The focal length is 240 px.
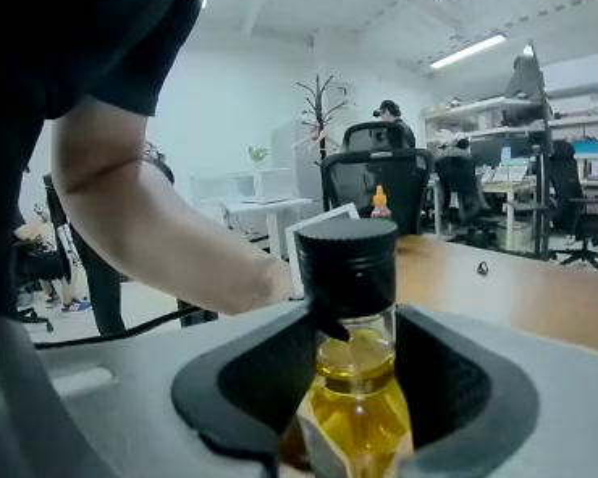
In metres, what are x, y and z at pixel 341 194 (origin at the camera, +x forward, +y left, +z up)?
(1.105, -0.194, 0.202)

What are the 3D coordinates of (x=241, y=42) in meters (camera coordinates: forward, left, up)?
(2.431, 0.831, 2.316)

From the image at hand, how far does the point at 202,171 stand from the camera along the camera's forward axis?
2.647 m

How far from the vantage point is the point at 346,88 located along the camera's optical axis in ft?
9.185

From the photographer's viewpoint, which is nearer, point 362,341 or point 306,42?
point 362,341

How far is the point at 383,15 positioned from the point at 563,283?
11.013 feet

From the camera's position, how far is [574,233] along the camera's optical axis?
3.839ft

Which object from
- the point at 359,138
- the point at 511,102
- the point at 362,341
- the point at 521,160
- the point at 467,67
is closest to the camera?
the point at 362,341

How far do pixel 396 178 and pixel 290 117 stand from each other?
88.14 inches

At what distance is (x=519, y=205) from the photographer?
1.372 metres

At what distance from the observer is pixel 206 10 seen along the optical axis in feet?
6.839

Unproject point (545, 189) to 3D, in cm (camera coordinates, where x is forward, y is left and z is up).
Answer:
(120.5, -178.0, 27.1)

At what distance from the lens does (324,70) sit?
267.9 cm

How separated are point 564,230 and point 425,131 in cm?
279.2

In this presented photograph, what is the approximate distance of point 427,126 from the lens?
346.3cm

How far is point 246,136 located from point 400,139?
2171 mm

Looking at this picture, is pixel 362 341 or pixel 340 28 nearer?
pixel 362 341

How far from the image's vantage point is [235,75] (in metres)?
2.502

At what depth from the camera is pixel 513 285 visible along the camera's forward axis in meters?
0.341

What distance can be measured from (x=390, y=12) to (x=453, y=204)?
2491mm

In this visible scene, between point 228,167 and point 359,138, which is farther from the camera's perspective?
point 228,167

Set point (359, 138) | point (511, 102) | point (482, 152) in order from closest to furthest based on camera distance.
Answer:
point (359, 138) → point (511, 102) → point (482, 152)

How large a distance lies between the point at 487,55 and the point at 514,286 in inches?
175.89
